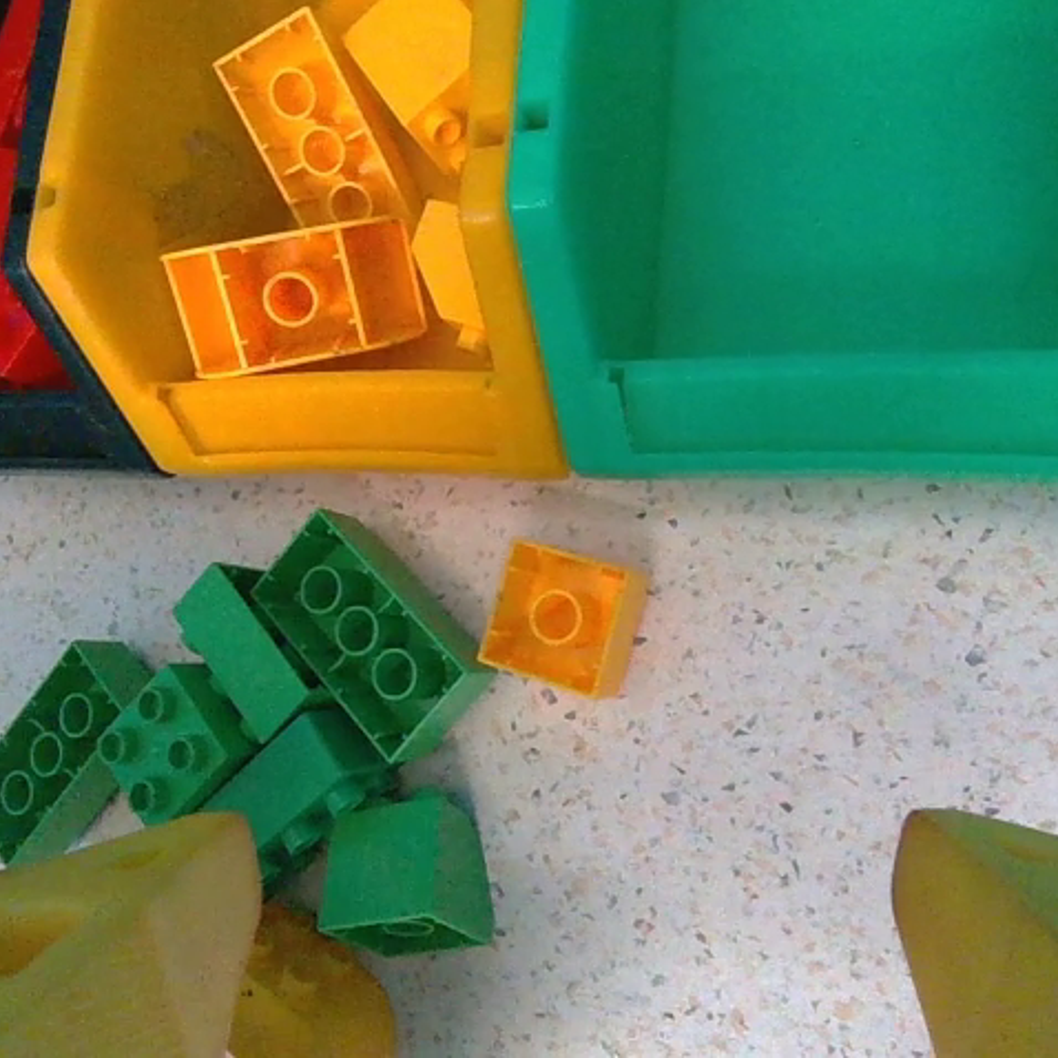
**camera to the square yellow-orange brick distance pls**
20.9 centimetres

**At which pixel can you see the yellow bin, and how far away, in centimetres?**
(x=359, y=428), 21.2 centimetres

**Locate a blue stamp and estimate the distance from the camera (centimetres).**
not in frame

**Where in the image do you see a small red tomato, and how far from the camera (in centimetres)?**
can't see any small red tomato

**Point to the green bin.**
(x=890, y=195)

